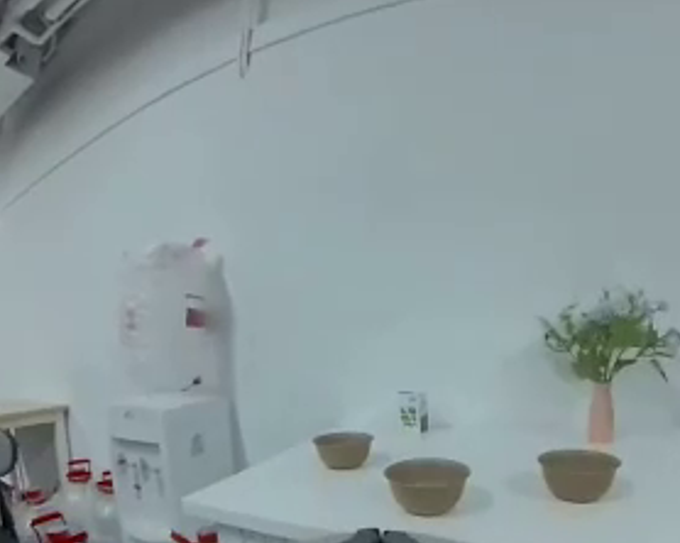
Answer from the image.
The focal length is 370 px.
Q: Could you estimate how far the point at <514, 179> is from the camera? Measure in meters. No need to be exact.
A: around 0.94 m
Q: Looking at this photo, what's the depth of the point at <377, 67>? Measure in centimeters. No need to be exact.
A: around 120 cm
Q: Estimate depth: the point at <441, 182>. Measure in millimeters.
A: around 1029 mm
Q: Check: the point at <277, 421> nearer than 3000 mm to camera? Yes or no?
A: yes
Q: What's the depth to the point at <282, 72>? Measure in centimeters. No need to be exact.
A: around 138 cm
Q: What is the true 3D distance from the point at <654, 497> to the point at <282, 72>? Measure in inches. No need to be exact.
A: around 63 in
